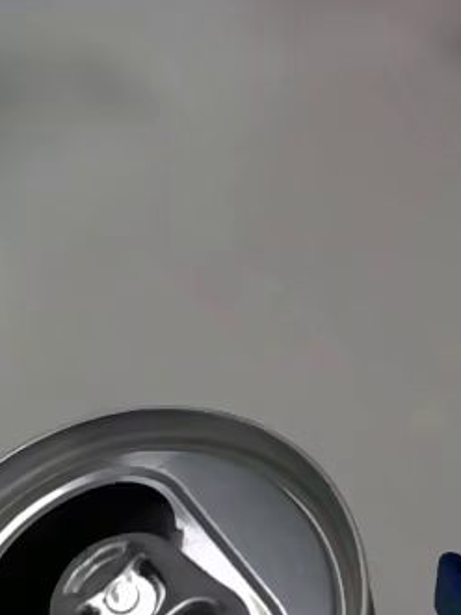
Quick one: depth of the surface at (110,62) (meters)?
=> 0.526
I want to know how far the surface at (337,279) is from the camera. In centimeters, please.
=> 28.7
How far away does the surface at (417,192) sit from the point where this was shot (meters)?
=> 0.329
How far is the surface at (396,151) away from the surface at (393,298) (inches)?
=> 4.6
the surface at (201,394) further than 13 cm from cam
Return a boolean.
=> true
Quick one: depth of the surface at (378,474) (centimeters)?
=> 20.8
